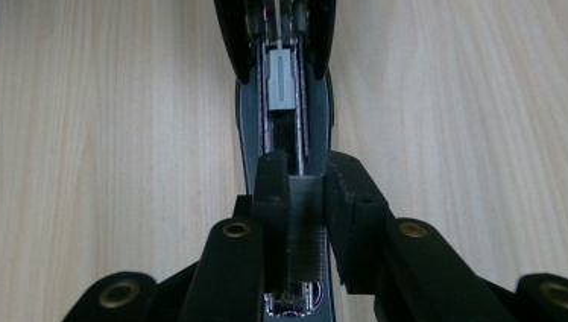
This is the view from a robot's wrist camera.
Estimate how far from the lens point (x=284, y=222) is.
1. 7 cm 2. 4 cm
1. 7 cm
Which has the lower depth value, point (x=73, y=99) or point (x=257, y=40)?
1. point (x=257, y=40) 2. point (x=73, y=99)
1. point (x=257, y=40)
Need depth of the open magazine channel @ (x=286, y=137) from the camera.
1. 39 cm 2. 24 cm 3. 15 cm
3. 15 cm
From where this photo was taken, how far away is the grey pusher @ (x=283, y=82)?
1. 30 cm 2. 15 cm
2. 15 cm
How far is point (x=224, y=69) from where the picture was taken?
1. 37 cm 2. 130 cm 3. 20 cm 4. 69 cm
3. 20 cm
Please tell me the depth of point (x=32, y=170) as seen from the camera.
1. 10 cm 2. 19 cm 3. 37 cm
2. 19 cm
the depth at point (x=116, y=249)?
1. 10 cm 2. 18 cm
2. 18 cm
